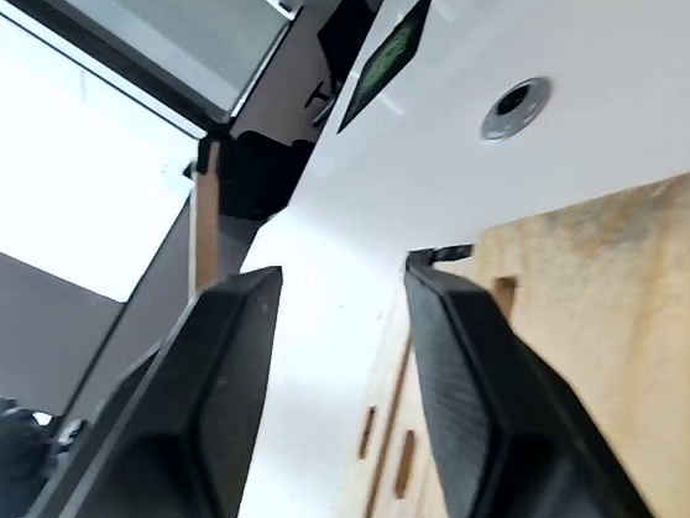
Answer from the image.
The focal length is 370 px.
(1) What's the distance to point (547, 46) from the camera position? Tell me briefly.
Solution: In camera coordinates, point (547, 46) has a depth of 31.4 centimeters.
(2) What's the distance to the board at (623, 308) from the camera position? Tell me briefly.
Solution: In camera coordinates, the board at (623, 308) has a depth of 13.6 centimeters.
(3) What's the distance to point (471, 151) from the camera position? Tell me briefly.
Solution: In camera coordinates, point (471, 151) has a depth of 32.5 centimeters.
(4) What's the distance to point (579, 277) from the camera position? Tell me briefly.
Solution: In camera coordinates, point (579, 277) has a depth of 15.6 centimeters.
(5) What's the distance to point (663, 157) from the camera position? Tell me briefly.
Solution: In camera coordinates, point (663, 157) has a depth of 17.9 centimeters.
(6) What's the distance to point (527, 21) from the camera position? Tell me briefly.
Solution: In camera coordinates, point (527, 21) has a depth of 36.4 centimeters.
